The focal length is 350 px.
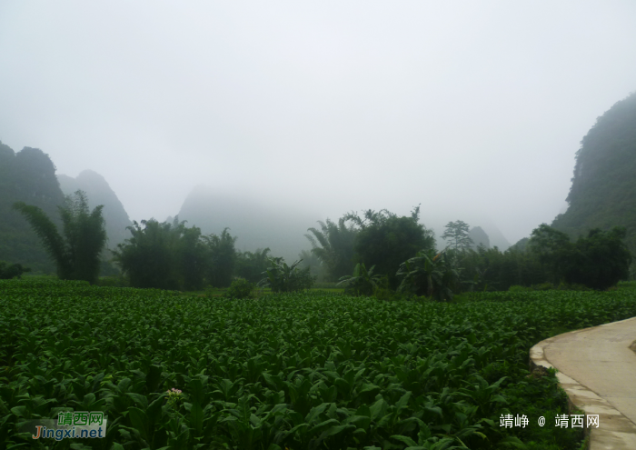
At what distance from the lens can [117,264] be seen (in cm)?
2630

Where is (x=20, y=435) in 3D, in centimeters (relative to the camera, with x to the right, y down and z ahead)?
(-183, 129, 213)

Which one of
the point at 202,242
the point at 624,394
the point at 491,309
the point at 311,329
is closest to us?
the point at 624,394

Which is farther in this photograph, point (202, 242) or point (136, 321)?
point (202, 242)

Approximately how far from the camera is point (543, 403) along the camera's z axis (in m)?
2.95

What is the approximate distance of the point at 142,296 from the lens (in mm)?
12789

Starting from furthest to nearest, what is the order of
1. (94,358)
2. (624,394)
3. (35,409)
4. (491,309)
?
(491,309) > (94,358) > (624,394) > (35,409)

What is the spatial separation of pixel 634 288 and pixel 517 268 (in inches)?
326

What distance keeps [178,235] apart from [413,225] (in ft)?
64.1

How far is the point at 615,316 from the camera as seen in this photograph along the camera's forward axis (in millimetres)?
8891

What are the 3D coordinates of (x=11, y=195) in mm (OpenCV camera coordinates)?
(-36740, -3483, 41594)

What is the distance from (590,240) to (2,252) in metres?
49.9

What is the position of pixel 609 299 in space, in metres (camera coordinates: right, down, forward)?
(9.40, 2.40, 11.20)

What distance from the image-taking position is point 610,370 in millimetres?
3742

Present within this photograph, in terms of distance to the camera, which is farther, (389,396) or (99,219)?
(99,219)

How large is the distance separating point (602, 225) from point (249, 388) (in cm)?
4945

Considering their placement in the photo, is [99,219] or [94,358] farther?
[99,219]

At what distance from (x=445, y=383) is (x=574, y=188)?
65.2m

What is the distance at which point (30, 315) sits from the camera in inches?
248

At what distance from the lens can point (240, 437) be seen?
204cm

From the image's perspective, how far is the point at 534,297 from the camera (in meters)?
14.7

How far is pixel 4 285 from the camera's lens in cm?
1441

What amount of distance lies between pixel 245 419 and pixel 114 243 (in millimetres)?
83360
